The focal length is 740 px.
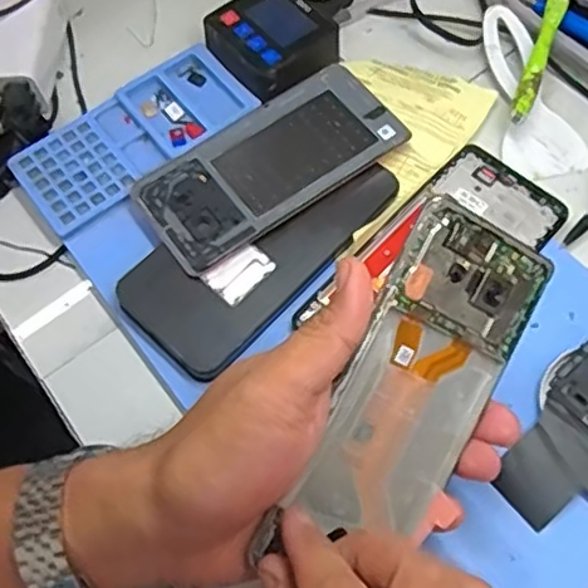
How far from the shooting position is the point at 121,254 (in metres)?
0.425

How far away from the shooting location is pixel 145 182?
0.432 metres

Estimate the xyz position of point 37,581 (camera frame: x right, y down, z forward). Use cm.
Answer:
(-9.9, 10.9, 29.6)

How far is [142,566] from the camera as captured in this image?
292 millimetres

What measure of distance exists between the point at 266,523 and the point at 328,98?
0.873ft

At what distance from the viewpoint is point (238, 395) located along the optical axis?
269mm

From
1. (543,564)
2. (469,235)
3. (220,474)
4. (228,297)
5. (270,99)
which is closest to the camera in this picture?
(220,474)

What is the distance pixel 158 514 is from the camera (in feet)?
0.906

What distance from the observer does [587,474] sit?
363 millimetres

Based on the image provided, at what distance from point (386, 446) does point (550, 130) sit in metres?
0.253

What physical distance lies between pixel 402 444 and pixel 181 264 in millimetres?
161

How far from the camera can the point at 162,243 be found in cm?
41.8

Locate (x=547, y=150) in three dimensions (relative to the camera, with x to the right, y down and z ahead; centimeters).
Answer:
(15.9, -9.1, 46.1)

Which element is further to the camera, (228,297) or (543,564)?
(228,297)

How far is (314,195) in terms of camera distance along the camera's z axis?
427 millimetres

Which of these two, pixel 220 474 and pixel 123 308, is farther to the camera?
pixel 123 308

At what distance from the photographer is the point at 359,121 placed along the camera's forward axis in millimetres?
448

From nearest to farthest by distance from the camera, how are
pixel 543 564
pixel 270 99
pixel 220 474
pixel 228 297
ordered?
pixel 220 474
pixel 543 564
pixel 228 297
pixel 270 99

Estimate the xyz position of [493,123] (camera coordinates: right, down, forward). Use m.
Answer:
(0.127, -0.109, 0.467)

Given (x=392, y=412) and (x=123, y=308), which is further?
(x=123, y=308)

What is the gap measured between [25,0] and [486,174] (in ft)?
1.072

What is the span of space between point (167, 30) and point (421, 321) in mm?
330

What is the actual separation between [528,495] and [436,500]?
0.212 feet
